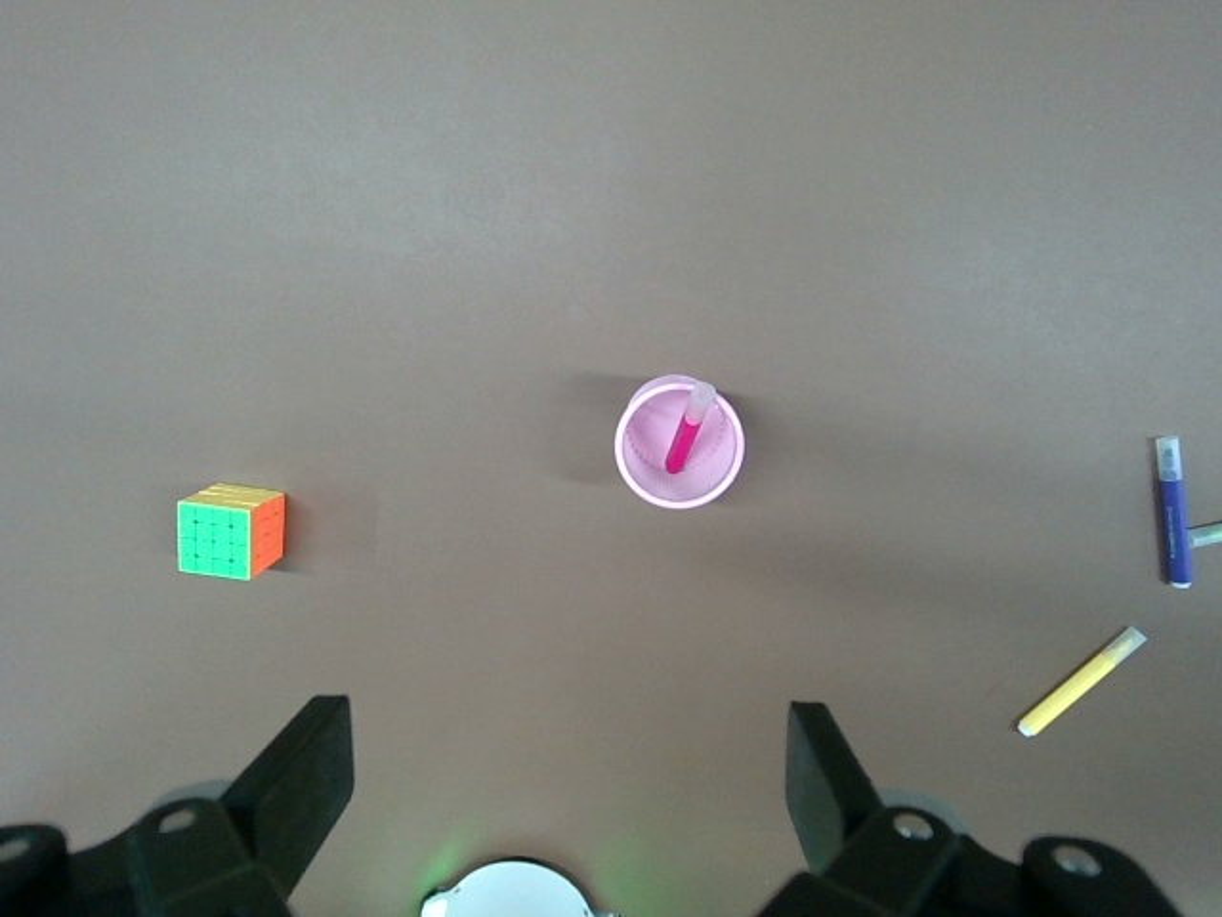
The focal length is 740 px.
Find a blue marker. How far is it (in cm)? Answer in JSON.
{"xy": [1173, 497], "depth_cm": 59.2}
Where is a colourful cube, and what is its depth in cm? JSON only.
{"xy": [231, 526], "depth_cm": 58.7}
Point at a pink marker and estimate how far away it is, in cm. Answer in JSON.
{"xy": [701, 392], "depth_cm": 52.6}
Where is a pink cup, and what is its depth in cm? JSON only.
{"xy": [646, 428], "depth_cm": 59.9}
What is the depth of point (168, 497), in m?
0.642
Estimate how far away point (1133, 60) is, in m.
0.536
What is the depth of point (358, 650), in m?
0.664
